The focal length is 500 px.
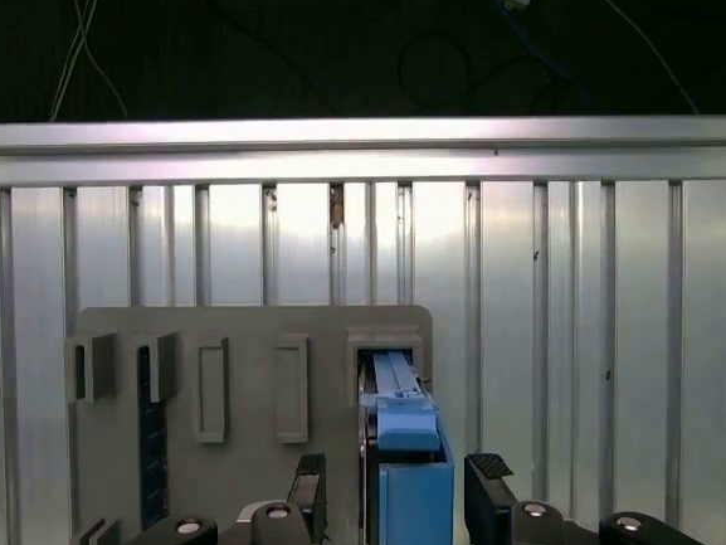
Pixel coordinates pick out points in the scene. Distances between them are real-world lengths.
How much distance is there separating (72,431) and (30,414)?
2.7 centimetres

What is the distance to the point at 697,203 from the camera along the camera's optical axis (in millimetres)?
287

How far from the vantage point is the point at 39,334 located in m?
0.295

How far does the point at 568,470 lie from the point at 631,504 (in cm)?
4.2

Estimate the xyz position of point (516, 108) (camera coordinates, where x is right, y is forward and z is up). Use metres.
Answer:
(0.337, 1.097, 0.359)

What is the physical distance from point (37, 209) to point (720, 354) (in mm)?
412

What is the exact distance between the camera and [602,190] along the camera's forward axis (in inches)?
11.44

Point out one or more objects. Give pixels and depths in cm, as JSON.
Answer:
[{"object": "disk", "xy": [413, 517], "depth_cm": 13.3}]

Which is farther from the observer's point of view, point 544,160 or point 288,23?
point 288,23

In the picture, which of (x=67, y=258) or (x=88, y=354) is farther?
(x=67, y=258)

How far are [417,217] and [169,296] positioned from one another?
0.153 metres

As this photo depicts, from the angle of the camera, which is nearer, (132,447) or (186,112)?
(132,447)

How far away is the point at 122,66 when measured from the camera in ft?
3.663

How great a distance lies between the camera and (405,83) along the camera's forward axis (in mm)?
1102

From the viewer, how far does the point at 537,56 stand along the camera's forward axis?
1095mm

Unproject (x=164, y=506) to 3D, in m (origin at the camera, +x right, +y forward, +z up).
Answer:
(-0.114, 0.283, -0.135)

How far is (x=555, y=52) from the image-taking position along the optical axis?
1.093m

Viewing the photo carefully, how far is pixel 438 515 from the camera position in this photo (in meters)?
0.134
